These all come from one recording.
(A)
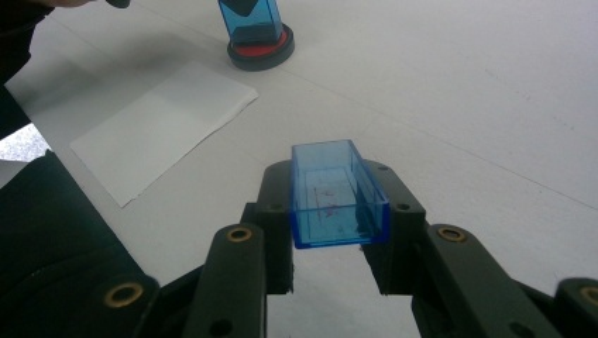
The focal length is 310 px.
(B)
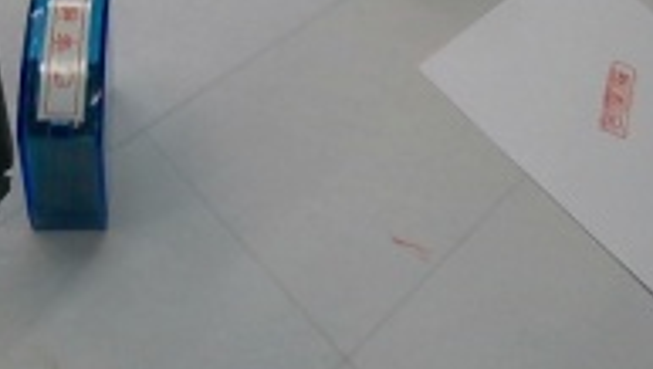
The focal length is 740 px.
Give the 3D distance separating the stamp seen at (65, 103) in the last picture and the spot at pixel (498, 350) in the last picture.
They're about 143 mm apart.
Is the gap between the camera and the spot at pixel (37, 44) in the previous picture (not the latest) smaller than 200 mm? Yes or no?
No
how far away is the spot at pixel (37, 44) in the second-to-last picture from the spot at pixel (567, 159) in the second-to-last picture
Looks like 590 mm.
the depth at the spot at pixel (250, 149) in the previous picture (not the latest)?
About 244 mm from the camera.
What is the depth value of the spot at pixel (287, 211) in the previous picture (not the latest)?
Maybe 77 mm.
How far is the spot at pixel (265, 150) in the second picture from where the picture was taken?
Its depth is about 235 mm.
